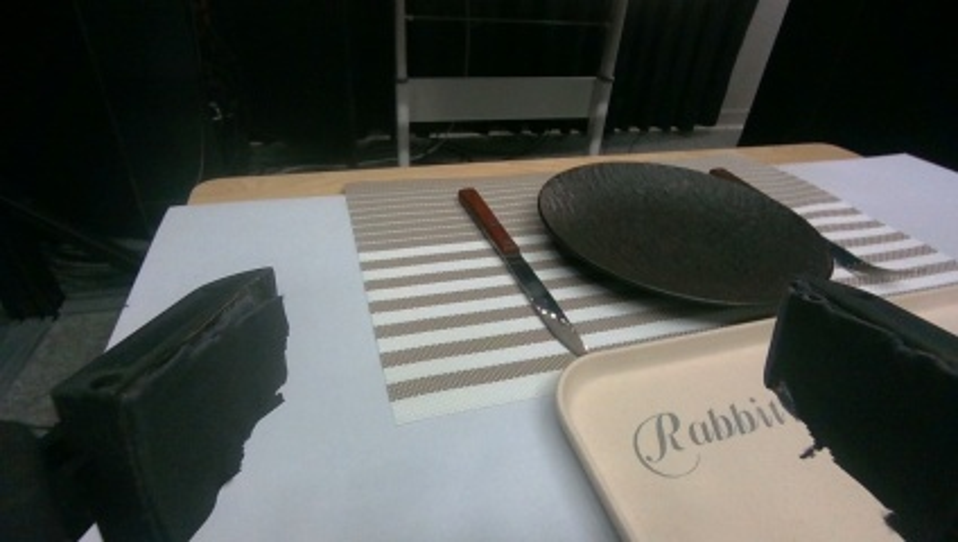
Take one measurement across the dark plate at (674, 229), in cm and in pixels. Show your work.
True size ≈ 20.2 cm
Opposite edges: (541, 197), (831, 270)
Size in pixels = √((831 - 541)² + (270 - 197)²) = 299 px
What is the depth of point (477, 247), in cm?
35.9
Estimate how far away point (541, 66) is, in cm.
203.2
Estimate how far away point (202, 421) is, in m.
0.068
